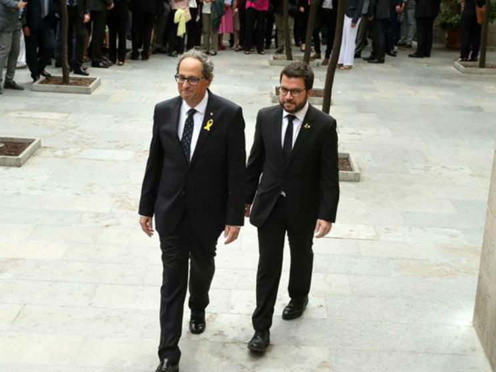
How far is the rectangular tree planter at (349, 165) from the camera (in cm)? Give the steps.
Endpoints: (349, 153), (349, 182)
Real size ≈ 30.6 cm
Apparent size = 182 − 153 = 29 px
Focal length ≈ 980 px
Depth = focal length × real size / apparent size = 980 × 30.6 / 29 = 1034.1 cm
